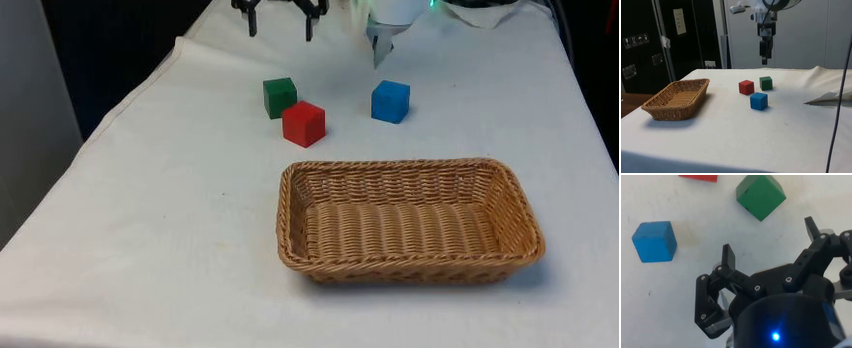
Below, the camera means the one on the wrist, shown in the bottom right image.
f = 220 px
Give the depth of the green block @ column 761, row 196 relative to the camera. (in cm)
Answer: 30.1
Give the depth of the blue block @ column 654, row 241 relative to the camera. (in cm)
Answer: 34.2
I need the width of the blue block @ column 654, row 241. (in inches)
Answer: 2.8
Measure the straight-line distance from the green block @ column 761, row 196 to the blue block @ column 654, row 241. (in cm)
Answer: 17.6
